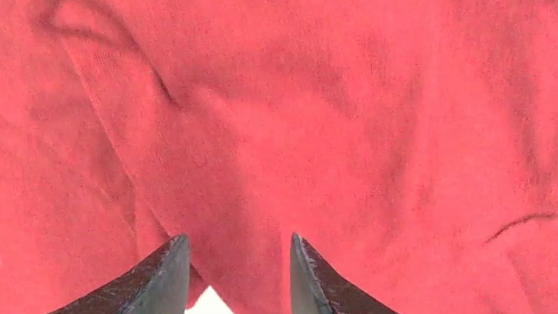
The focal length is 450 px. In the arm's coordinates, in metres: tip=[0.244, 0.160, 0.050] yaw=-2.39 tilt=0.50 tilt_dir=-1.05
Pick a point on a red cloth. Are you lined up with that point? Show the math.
Red cloth: at (279, 67)
Where the gripper would land: (230, 201)
Offset right in the picture ≈ 0.020 m
Offset up in the picture ≈ 0.052 m
Picture right, in the arm's axes = (cos(yaw), sin(yaw)) = (cos(-2.39), sin(-2.39)) = (-0.731, -0.683)
Picture up, in the arm's axes = (-sin(yaw), cos(yaw)) = (0.683, -0.731)
Move = offset right * picture right + offset up * picture up = 0.020 * (-0.731, -0.683) + 0.052 * (0.683, -0.731) = (0.021, -0.052) m
Target = tip + move = (0.244, 0.160) + (0.021, -0.052) = (0.265, 0.108) m
Length of the move = sqrt(0.021^2 + (-0.052)^2) = 0.056 m
Lined up (within 0.02 m)? 0.056 >= 0.02, so no
